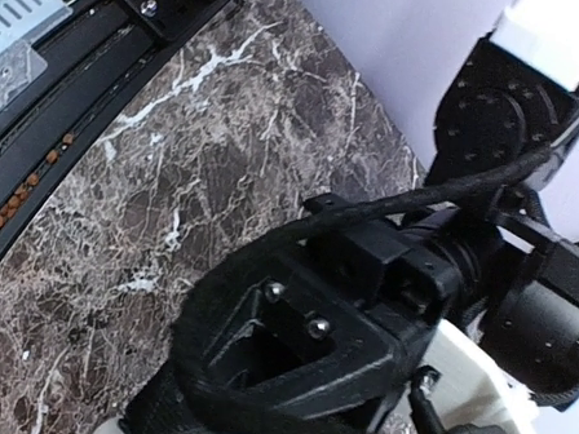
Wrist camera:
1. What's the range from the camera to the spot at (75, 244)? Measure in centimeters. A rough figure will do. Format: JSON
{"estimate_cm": 25}
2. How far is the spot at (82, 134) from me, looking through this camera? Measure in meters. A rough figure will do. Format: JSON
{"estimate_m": 0.27}
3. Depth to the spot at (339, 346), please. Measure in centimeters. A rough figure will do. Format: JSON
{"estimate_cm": 13}
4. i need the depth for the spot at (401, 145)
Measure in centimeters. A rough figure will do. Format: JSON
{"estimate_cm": 63}
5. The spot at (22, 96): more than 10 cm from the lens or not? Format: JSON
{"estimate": true}
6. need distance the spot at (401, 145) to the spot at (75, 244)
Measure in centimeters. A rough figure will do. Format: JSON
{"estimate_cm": 50}
